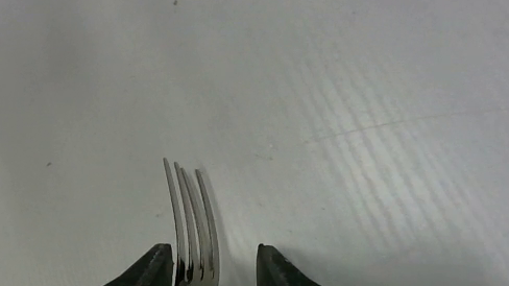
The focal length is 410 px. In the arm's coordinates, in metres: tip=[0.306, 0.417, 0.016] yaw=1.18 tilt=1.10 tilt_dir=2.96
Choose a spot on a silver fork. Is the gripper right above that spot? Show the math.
Silver fork: pixel (193, 218)
Spot straight below the gripper: (224, 255)
Error right in the image ≈ -0.013 m
Error up in the image ≈ 0.015 m
Image right, in the arm's axes = (cos(yaw), sin(yaw)) = (cos(1.18), sin(1.18)) = (0.381, 0.925)
Image up, in the arm's axes = (-sin(yaw), cos(yaw)) = (-0.925, 0.381)
Move = error right · image right + error up · image up = -0.013 · (0.381, 0.925) + 0.015 · (-0.925, 0.381) = (-0.019, -0.006) m
Target = tip + move = (0.306, 0.417) + (-0.019, -0.006) = (0.287, 0.411) m
Distance to move = √((-0.019)² + (-0.006)²) = 0.01992 m
Lined up (within 0.02 m)? 0.01992 < 0.02, so yes
